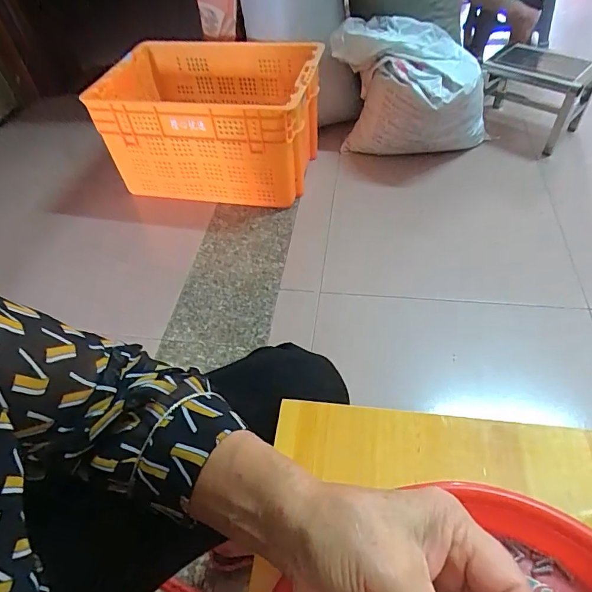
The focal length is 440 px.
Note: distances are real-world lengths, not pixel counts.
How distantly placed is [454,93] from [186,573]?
130.2cm

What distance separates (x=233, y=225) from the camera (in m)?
1.284

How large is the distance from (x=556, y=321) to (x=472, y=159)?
2.316ft

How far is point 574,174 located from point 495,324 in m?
0.666

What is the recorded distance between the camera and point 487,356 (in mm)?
1031

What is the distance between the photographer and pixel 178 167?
4.094 ft

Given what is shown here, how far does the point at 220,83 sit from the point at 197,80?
7.4 centimetres

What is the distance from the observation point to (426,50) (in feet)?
4.196

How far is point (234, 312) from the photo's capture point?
1059 millimetres

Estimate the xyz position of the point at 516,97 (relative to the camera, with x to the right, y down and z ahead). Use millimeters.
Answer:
(755, -682, 1498)

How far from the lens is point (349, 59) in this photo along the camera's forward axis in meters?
1.357

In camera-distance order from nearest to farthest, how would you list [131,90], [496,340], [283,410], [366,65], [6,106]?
[283,410], [496,340], [131,90], [366,65], [6,106]

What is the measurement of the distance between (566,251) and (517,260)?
142mm

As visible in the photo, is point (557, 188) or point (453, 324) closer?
point (453, 324)

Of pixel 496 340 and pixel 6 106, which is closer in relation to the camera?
pixel 496 340

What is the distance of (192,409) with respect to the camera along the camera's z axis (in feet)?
0.954

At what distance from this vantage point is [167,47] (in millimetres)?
1320

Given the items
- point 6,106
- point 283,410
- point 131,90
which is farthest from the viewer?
point 6,106

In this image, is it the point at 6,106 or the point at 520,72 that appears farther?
the point at 6,106

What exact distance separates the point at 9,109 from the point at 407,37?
1495 mm

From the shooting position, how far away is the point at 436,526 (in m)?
0.195

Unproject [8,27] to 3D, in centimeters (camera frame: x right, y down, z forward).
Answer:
(-114.9, -107.4, 174.6)

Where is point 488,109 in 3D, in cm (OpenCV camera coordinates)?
(72.2, -70.2, 164.0)
